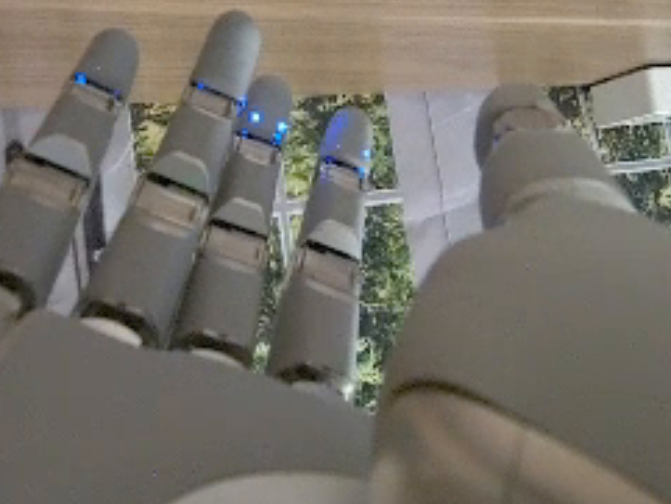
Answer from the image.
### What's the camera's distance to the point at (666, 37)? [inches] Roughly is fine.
21 in

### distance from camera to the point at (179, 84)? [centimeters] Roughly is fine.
41 cm

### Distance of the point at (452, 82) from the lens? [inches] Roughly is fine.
22 in

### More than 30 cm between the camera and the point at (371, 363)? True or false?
true

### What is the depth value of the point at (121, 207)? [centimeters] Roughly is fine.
43 cm

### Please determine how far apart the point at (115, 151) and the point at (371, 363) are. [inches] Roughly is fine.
10 in

